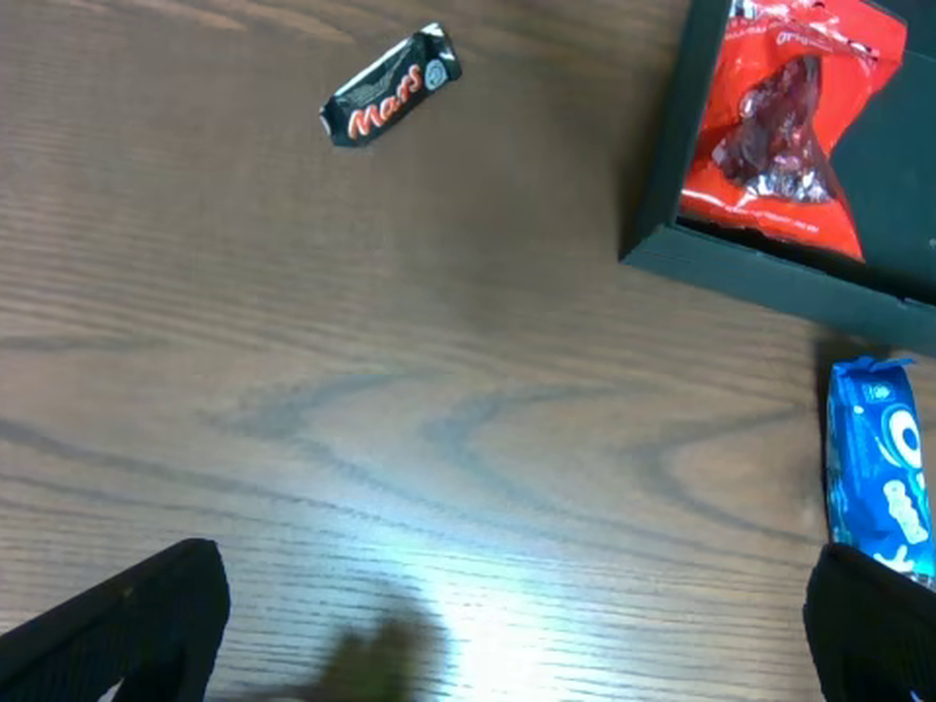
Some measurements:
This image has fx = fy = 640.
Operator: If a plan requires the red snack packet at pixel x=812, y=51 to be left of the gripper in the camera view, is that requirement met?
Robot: no
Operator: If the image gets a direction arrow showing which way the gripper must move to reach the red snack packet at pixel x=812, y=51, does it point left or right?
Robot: right
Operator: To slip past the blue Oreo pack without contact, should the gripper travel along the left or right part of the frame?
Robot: left
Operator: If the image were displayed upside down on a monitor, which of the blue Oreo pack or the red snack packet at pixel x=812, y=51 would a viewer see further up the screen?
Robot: the blue Oreo pack
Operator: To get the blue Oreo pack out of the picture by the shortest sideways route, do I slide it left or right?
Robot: right
